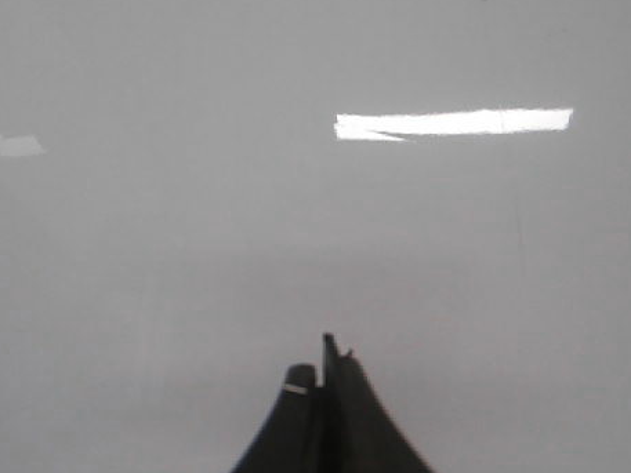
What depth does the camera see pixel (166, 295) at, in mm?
~366mm
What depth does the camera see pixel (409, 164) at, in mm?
~345mm
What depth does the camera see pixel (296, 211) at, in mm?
~353mm
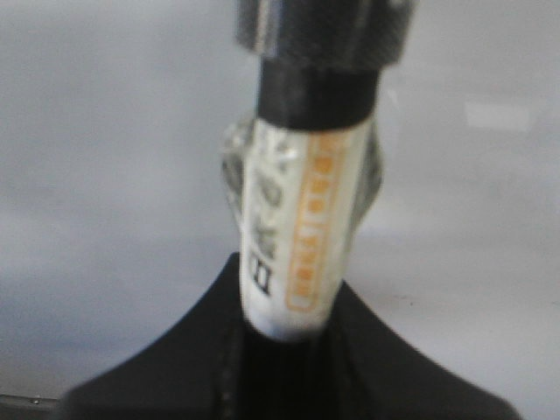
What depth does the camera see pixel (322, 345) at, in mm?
~86mm
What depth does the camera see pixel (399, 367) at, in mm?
~71mm
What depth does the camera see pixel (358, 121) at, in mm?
~64mm
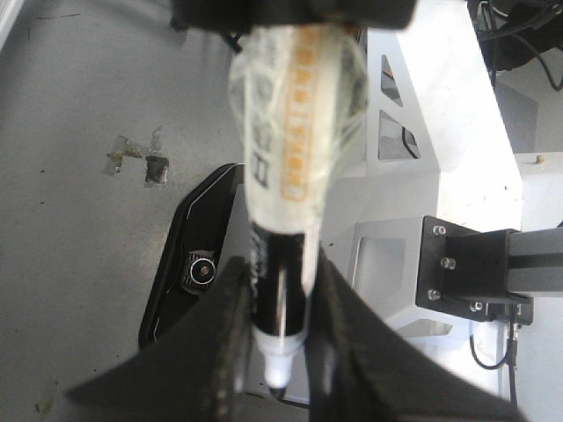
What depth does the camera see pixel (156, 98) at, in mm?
~1073mm
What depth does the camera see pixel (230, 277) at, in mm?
~103mm
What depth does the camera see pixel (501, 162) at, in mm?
~516mm
